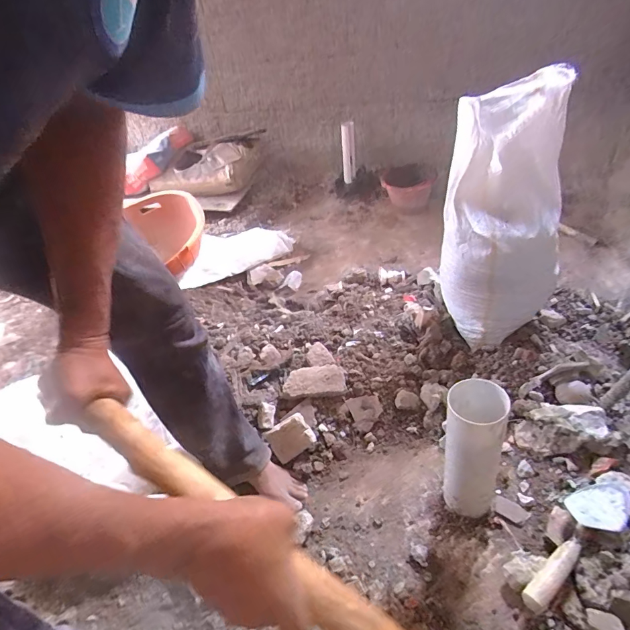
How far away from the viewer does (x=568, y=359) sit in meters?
0.903

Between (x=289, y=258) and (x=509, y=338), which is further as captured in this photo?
(x=289, y=258)

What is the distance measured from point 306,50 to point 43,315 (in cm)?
140.5

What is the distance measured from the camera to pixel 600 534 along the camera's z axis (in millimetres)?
649

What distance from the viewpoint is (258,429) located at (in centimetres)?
90.6

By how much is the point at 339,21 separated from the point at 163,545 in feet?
5.777

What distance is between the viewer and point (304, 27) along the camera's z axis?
1511 millimetres

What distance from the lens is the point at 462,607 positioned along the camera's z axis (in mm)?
636

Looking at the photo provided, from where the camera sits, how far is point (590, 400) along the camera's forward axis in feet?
2.665

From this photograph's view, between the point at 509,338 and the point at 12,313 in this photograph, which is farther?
the point at 12,313

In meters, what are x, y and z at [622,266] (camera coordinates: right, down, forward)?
(0.814, -0.127, 1.031)

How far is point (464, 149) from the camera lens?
878 mm

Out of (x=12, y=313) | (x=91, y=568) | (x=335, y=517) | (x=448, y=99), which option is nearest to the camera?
(x=91, y=568)

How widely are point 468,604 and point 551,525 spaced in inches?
7.76

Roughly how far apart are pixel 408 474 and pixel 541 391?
1.150ft

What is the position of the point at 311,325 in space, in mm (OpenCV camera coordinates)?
(-10, 32, 1130)

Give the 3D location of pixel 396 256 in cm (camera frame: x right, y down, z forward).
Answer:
(31.1, -22.3, 148.7)

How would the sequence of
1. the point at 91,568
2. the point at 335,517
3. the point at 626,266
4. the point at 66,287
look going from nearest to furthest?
the point at 91,568 < the point at 66,287 < the point at 335,517 < the point at 626,266

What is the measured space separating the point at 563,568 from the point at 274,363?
2.308ft

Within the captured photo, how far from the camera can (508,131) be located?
0.872 meters

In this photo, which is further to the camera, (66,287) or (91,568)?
(66,287)

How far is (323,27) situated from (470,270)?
1201 millimetres

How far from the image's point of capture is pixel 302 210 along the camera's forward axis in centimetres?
180.4
